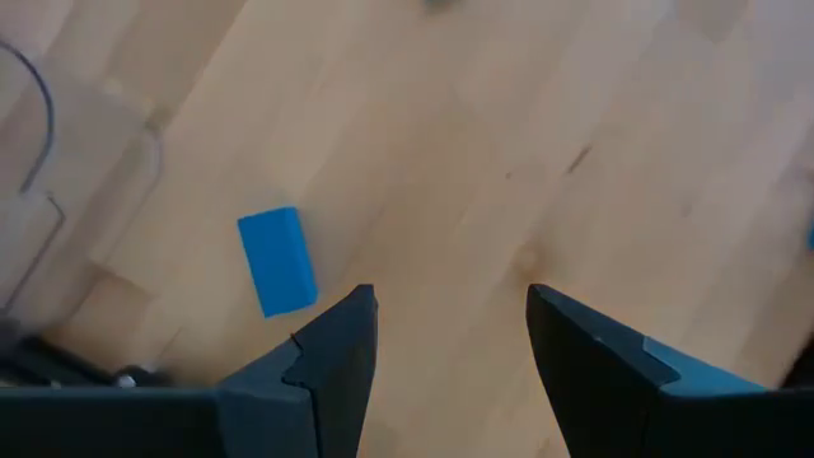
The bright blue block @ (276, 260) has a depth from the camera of 24 centimeters.
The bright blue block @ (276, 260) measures 4 centimeters across.
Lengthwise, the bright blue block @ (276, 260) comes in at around 6 centimeters.
